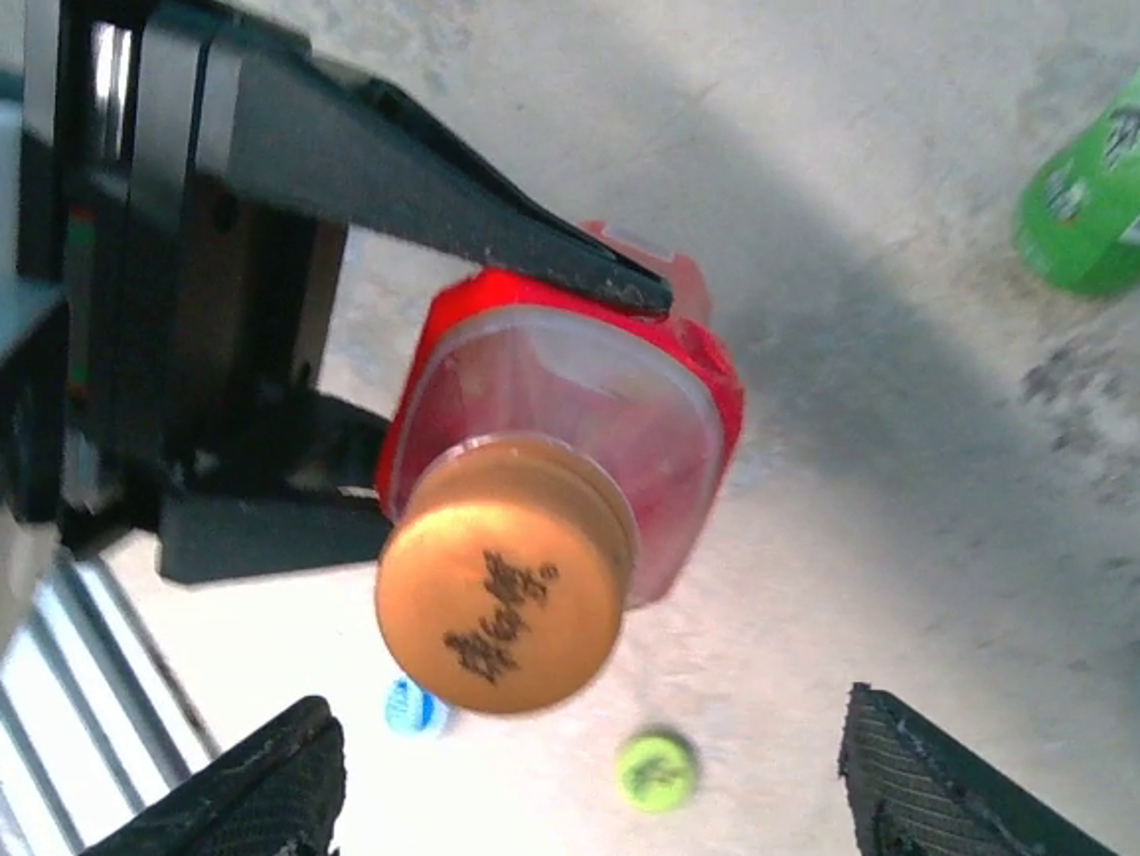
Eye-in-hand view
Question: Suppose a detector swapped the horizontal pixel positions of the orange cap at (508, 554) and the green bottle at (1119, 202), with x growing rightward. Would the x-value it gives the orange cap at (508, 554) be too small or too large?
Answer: Too large

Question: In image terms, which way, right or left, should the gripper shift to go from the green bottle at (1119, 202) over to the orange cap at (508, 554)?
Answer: Left

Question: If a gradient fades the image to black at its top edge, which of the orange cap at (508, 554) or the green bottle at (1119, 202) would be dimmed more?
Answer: The green bottle

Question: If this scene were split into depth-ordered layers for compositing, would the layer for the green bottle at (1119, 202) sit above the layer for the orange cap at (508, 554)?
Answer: No

